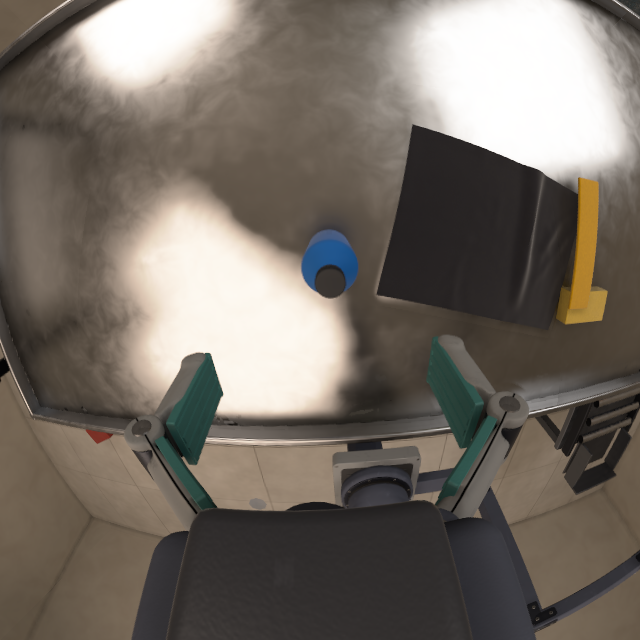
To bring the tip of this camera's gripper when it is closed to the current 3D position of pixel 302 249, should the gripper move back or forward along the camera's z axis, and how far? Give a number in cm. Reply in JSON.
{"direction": "forward", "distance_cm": 36.0}

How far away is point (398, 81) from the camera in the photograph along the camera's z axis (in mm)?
385

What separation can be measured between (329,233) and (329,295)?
0.507 ft

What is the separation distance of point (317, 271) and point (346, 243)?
0.080 metres

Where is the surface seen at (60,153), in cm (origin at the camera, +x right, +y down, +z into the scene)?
(-54.4, -34.9, 41.6)

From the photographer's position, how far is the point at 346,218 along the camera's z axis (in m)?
0.475

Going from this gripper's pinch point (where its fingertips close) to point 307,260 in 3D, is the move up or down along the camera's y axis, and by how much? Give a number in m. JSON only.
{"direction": "up", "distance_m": 0.088}

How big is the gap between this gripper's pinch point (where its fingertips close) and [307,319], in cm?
40.6

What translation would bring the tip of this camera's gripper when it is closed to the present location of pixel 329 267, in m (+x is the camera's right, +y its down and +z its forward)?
(0.008, -0.070, 0.152)

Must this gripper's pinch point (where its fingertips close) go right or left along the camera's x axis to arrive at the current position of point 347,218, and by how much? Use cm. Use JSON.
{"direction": "right", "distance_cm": 4.3}

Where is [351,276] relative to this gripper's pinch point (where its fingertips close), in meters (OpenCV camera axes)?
(0.034, -0.070, 0.208)

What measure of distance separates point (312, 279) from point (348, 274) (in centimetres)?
4.0

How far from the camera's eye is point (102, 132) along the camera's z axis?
1.343ft

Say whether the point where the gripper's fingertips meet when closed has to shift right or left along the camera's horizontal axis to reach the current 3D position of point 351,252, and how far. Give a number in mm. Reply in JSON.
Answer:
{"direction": "right", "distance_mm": 35}

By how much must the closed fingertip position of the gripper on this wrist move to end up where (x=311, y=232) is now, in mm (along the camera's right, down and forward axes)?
(-15, -162, 350)

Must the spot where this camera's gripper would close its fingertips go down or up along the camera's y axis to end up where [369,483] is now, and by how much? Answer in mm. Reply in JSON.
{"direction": "down", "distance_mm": 256}

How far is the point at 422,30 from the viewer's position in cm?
34.2

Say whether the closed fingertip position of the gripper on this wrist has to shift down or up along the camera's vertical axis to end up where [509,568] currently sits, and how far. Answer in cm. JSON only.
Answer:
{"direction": "down", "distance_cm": 2.3}

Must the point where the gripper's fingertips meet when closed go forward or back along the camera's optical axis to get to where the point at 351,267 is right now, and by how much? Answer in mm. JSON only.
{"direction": "forward", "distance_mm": 203}

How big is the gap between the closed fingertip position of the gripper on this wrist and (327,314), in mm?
402
